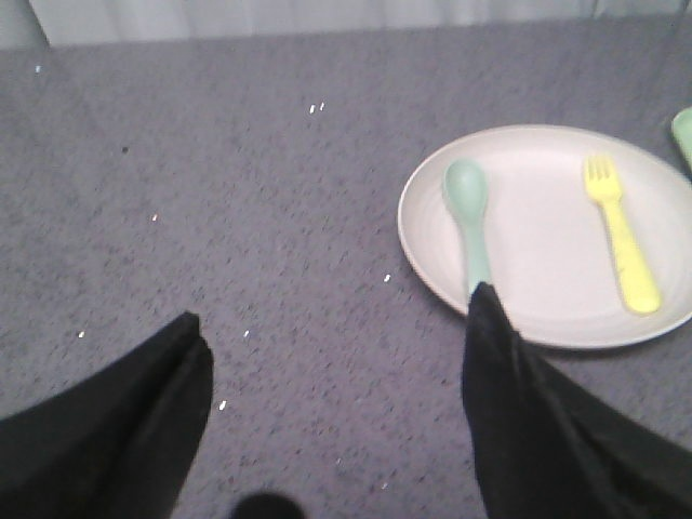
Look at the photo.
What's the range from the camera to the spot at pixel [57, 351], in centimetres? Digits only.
39.5
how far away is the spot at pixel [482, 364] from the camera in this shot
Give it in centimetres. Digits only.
10.6
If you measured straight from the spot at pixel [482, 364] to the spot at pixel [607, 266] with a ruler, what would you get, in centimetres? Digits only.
33.3
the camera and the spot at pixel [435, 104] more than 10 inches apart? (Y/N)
Y
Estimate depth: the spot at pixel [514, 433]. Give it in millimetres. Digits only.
91
